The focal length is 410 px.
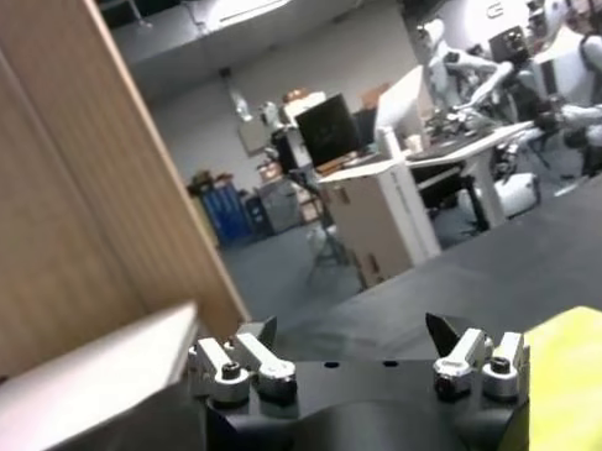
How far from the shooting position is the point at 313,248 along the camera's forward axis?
4177 millimetres

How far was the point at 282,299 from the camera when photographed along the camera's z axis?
11.226 feet

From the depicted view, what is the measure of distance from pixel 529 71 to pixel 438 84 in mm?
889

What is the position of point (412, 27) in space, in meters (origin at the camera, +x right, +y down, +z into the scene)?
(1.915, -3.395, 6.820)

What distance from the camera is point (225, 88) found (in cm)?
706.1

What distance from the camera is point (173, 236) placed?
1134 millimetres

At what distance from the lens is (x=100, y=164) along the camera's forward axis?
1200 mm

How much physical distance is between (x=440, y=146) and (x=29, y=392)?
1.63m

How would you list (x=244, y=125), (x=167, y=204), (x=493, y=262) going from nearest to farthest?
(x=493, y=262), (x=167, y=204), (x=244, y=125)

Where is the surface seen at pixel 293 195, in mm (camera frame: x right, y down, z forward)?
(-101, -454, 6268)

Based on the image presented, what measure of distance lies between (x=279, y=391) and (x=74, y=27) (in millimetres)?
1135

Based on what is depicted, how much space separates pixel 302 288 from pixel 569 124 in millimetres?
2412

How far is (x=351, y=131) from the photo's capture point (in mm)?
2209

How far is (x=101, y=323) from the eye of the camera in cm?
136.9

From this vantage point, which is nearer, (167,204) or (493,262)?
(493,262)

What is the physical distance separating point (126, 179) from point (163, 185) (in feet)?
0.53

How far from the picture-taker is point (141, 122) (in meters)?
1.00

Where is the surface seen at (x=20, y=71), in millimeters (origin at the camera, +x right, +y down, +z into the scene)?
(-799, -442, 1231)

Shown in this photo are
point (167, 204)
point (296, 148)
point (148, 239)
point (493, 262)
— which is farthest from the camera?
point (296, 148)

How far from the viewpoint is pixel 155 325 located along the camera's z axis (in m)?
1.07

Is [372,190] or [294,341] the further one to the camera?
[372,190]

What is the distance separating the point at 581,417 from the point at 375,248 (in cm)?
133.6

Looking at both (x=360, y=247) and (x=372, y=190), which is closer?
(x=372, y=190)
